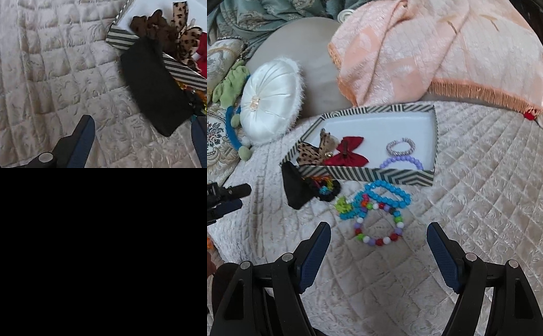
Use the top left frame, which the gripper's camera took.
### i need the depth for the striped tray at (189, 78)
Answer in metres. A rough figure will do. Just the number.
0.23

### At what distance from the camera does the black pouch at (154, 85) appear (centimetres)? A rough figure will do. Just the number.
20

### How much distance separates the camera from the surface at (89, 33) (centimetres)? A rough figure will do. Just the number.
25

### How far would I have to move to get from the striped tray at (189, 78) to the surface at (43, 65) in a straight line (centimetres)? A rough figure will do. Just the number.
18

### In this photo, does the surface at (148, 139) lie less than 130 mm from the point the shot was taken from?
no

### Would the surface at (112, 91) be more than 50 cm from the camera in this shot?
no

